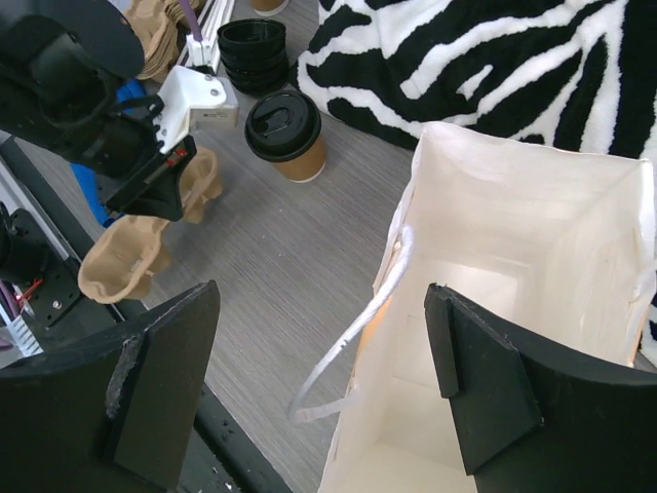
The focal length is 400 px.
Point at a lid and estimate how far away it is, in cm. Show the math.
Location: (283, 122)
Opposite edges: (249, 143), (318, 108)
Size in the image = sqrt((318 - 249)^2 + (143 - 108)^2) = 77 px
True size: about 8.6 cm
Distance = focal length * true size / size in the image = 400 * 8.6 / 77 = 44.7 cm
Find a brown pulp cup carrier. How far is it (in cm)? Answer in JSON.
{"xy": [119, 266], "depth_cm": 46.3}
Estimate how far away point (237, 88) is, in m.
0.574
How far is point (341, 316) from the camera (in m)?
0.469
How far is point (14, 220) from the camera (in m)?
0.607
